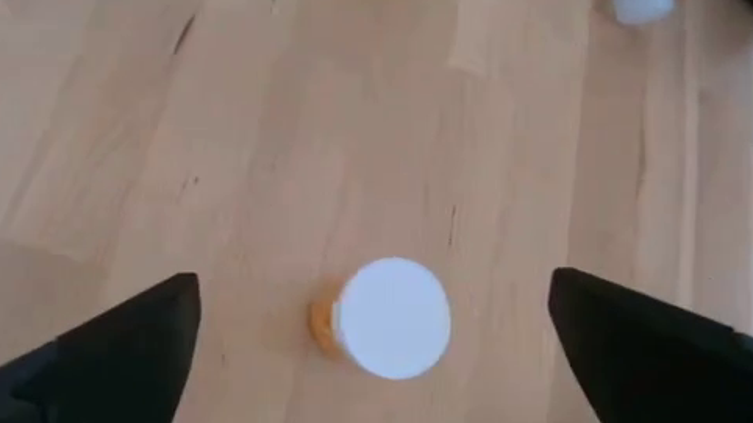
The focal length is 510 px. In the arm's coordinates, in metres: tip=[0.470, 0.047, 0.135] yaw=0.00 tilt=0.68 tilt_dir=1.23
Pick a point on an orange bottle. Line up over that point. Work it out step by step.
Orange bottle: at (378, 319)
Spot straight below the gripper: (277, 323)
Gap right in the image ≈ 0.028 m
Gap up in the image ≈ 0.000 m
Image right, in the arm's axes = (cos(yaw), sin(yaw)) = (cos(0.00), sin(0.00)) = (1.000, 0.000)
Image up, in the arm's axes = (-sin(yaw), cos(yaw)) = (0.000, 1.000)
Move = gap right * image right + gap up * image up = 0.028 * (1.000, 0.000) + 0.000 * (0.000, 1.000) = (0.028, 0.000) m
New position = tip + move = (0.470, 0.047) + (0.028, 0.000) = (0.498, 0.047) m
Length of the move = sqrt(0.028^2 + 0.000^2) = 0.028 m
Already lined up (within 0.02 m)? 0.028 >= 0.02, so no
